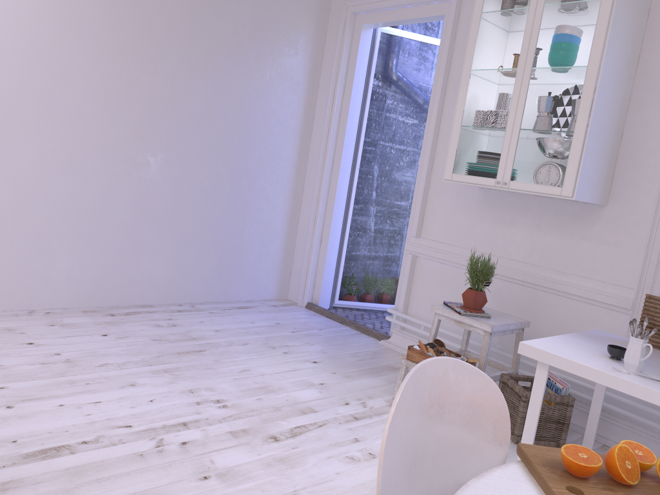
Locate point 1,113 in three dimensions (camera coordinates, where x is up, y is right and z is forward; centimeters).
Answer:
(80, -196, 341)

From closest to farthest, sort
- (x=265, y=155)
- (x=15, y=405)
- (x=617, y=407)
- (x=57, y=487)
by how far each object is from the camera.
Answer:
(x=57, y=487) → (x=15, y=405) → (x=617, y=407) → (x=265, y=155)

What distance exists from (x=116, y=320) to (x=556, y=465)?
3212 millimetres

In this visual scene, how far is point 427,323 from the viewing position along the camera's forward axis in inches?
154

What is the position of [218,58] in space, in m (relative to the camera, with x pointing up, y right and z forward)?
(1.41, -0.83, 4.26)

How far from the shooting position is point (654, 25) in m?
2.95

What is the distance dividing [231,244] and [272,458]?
8.34 feet

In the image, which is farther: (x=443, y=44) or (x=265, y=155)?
(x=265, y=155)

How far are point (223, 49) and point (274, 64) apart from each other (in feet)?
1.56

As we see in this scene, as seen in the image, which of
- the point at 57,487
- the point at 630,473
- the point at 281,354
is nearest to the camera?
the point at 630,473

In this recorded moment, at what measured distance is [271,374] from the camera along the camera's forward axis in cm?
327

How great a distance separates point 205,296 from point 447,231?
1997 mm

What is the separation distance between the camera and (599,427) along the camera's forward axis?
122 inches

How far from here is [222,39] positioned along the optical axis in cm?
425

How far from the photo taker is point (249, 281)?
4.85 m

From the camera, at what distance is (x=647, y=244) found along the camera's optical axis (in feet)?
9.62

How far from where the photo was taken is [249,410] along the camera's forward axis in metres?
2.76

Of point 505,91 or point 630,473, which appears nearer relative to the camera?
point 630,473

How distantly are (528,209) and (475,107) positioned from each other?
2.30ft

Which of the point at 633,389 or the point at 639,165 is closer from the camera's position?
the point at 633,389

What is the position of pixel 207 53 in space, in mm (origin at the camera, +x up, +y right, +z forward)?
(1420, -900, 4191)

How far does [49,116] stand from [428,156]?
2.48 meters

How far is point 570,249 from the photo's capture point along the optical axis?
10.7 ft
